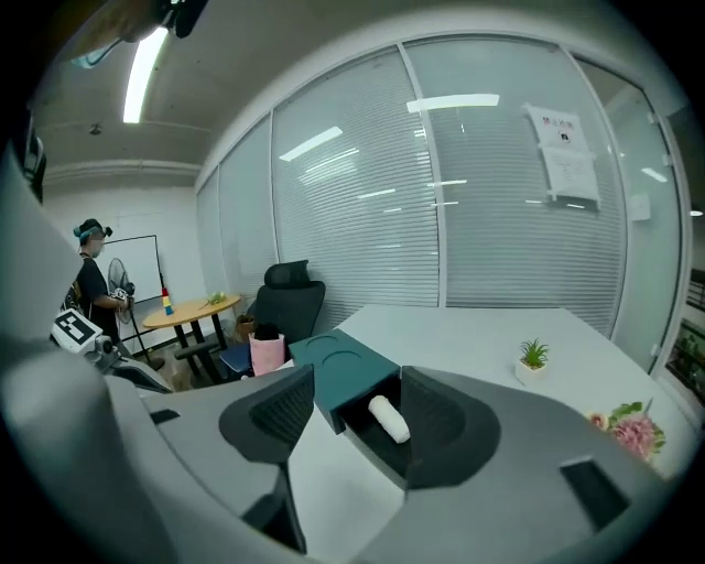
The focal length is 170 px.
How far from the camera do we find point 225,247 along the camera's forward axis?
1656 millimetres

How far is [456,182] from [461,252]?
0.331 m

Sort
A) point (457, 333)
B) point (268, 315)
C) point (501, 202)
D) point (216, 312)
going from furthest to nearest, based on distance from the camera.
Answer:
1. point (216, 312)
2. point (268, 315)
3. point (501, 202)
4. point (457, 333)

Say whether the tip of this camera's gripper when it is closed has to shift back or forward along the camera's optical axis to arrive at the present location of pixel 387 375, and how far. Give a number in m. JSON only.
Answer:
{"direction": "forward", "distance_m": 0.170}

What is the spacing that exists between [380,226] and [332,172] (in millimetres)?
464

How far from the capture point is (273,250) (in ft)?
4.068

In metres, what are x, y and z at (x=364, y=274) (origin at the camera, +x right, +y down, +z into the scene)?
(0.048, -0.051, 0.931)

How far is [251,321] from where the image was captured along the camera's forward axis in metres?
1.184

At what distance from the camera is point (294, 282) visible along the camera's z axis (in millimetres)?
987

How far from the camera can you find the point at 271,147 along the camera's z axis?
3.477 feet

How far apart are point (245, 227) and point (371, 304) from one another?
55.43 inches

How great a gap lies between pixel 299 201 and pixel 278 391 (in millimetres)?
1199

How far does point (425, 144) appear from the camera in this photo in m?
0.641

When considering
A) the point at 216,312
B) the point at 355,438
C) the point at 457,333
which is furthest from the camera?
the point at 216,312

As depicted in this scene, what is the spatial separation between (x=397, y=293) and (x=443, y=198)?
0.517m

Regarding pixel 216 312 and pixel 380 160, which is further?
pixel 216 312

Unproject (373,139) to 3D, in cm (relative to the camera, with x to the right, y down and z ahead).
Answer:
(10.0, -79.1, 73.9)

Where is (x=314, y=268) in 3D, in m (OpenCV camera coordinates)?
(-0.273, -0.104, 1.083)

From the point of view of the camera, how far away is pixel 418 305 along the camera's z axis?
0.827m

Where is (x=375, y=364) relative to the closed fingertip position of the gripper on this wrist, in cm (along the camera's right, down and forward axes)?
(4.6, 10.7, 20.4)

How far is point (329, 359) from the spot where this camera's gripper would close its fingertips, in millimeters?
261

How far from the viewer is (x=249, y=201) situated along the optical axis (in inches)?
50.91

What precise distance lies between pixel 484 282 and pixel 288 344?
1.056 meters

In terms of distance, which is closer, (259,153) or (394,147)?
(394,147)

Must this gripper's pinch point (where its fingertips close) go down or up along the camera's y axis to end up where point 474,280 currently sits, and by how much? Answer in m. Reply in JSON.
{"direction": "up", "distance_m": 0.069}

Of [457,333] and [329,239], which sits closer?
[457,333]

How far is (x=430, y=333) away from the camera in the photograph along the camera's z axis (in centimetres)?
52.8
